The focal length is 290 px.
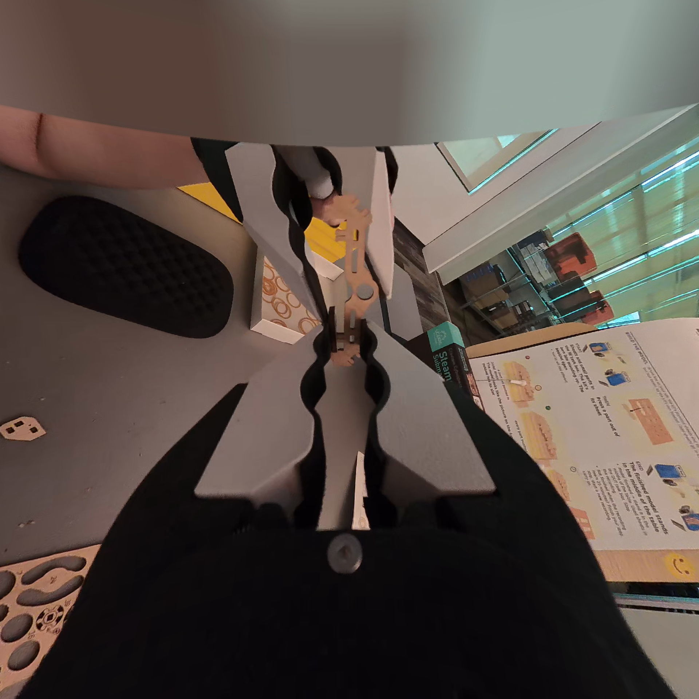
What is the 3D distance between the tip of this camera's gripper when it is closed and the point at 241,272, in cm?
33.6

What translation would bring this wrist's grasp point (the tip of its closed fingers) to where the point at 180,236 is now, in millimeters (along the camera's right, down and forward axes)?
(-219, -134, 229)

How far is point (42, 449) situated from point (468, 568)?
308 millimetres

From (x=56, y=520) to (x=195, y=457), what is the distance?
0.246 metres

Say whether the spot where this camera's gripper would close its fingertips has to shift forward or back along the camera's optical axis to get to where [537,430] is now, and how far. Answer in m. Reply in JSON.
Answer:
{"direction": "forward", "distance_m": 0.285}

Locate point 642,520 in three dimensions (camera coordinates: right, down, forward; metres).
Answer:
(0.354, 0.206, 0.354)

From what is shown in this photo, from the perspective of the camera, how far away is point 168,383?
30.2 cm

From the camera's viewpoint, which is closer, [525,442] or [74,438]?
[74,438]

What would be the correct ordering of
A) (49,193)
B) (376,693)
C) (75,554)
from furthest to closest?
(49,193) → (75,554) → (376,693)

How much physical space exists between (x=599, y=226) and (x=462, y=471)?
512.4cm

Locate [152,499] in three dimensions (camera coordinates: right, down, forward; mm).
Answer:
(-42, 32, 62)

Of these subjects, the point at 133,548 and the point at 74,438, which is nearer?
the point at 133,548

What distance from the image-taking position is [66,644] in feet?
0.144

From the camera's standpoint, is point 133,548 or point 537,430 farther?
point 537,430

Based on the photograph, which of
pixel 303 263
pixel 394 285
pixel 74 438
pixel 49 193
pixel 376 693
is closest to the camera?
pixel 376 693

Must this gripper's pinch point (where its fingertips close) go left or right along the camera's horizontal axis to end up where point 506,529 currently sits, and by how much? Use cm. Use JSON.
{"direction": "right", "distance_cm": 3.2}

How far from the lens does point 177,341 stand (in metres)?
0.326

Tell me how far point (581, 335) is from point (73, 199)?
67.8 centimetres

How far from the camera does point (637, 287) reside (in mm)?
4923

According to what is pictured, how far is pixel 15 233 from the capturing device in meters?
0.262

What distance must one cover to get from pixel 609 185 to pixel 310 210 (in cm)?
383.0

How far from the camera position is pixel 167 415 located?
290 mm

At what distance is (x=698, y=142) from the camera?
2896 millimetres

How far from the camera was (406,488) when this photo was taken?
0.068 metres

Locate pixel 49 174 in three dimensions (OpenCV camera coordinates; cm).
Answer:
(-28.5, -16.6, 27.8)

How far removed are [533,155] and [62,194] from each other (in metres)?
3.747

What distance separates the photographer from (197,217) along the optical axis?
0.414 meters
